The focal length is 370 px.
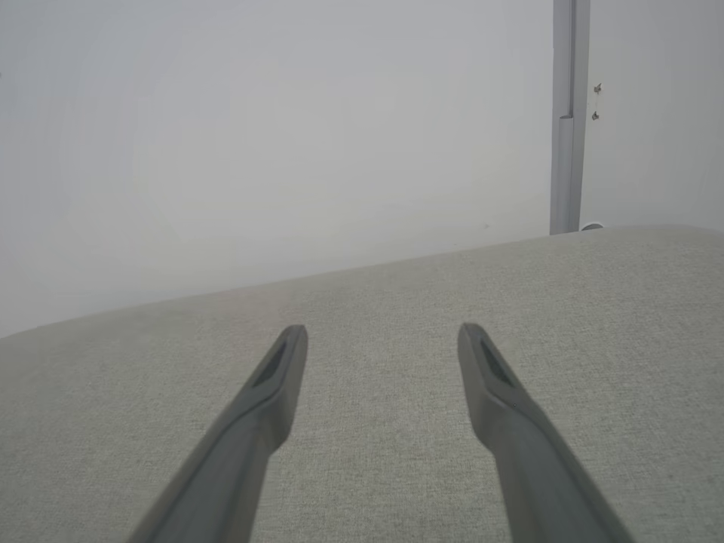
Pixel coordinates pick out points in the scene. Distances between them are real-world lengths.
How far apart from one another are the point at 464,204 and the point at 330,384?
40.2cm

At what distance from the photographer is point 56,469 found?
11.58 inches

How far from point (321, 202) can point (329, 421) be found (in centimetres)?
40.5

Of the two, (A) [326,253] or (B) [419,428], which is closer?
(B) [419,428]

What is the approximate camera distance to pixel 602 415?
8.74 inches

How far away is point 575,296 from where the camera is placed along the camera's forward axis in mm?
322

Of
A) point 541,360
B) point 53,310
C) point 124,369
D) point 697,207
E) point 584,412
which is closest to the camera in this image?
point 584,412

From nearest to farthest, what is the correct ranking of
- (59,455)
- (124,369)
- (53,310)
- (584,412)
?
(584,412) < (59,455) < (124,369) < (53,310)

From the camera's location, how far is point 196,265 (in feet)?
2.223

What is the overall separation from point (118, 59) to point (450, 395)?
616 mm

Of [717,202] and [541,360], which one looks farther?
[717,202]

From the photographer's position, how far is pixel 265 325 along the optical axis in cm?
39.5

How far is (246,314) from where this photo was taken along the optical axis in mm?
423

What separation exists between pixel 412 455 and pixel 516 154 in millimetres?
475

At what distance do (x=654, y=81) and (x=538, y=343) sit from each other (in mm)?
520

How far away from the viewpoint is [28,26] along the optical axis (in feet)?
1.643

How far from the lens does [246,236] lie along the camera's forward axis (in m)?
0.644

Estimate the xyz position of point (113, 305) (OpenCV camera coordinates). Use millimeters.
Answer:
(-486, 66, 736)

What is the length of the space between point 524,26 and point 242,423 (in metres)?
0.578

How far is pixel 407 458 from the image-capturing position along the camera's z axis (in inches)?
9.12

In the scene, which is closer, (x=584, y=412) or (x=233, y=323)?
(x=584, y=412)

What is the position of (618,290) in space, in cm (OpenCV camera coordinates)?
(22.4, 1.7, 31.6)

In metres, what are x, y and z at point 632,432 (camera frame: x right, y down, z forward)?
(0.158, 0.094, 0.209)
